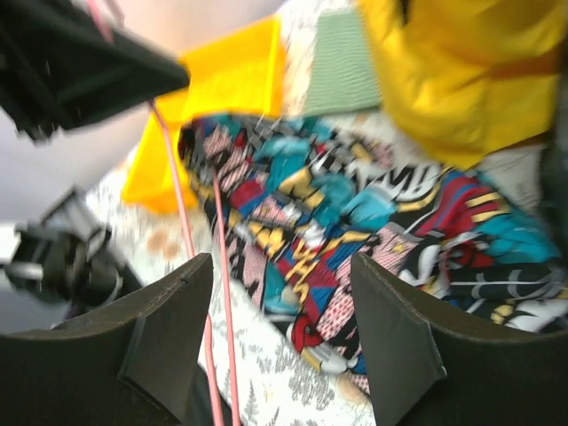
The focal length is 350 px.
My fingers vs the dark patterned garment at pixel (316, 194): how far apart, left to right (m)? 0.036 metres to the right.
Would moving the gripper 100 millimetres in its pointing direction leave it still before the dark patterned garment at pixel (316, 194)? Yes.
